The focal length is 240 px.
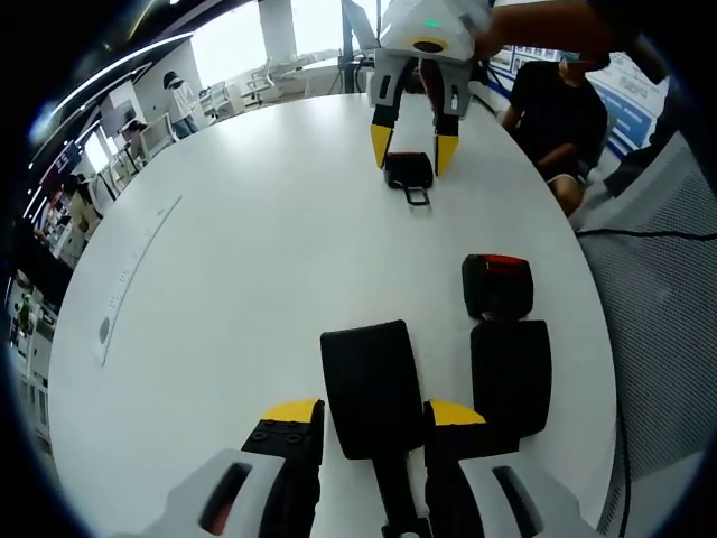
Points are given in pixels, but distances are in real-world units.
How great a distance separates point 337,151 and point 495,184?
0.211 metres

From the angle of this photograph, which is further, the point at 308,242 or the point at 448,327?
the point at 308,242

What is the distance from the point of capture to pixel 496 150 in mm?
295

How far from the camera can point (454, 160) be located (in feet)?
0.883

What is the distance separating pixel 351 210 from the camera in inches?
8.74

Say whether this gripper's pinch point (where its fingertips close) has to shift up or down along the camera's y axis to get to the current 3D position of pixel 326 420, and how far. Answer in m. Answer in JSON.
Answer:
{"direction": "down", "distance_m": 0.026}

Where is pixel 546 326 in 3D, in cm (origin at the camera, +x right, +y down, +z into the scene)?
(11.6, 2.6, 12.5)

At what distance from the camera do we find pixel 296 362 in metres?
0.152

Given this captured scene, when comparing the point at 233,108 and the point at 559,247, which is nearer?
the point at 559,247

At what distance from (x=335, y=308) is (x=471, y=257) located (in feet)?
0.342

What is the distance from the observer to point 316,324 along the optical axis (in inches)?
6.51

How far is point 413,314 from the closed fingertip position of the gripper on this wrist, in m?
0.071

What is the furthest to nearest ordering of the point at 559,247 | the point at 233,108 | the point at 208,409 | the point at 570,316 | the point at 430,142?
the point at 233,108
the point at 430,142
the point at 559,247
the point at 570,316
the point at 208,409

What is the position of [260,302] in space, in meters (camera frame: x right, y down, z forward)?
(-0.088, 0.012, 0.175)

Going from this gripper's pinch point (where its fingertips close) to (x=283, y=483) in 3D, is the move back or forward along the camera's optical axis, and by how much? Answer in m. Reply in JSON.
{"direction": "back", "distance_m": 0.070}

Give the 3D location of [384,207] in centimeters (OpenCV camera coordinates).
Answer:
(1.4, -7.7, 22.2)

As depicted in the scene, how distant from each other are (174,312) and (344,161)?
259 mm

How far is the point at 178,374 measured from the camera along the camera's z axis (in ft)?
0.465

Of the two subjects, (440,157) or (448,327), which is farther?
(440,157)

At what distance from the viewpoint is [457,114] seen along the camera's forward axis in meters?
0.178

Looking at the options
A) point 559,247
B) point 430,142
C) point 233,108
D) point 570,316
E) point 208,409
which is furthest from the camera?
point 233,108

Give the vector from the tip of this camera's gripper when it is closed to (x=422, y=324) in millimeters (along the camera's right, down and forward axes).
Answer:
(33, -33, 48)

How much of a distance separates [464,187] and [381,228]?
11.8 cm

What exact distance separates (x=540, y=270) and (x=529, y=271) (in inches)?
2.20

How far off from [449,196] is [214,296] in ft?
0.825

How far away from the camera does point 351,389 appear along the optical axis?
0.102 meters

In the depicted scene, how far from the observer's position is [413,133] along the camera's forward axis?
1.041 ft
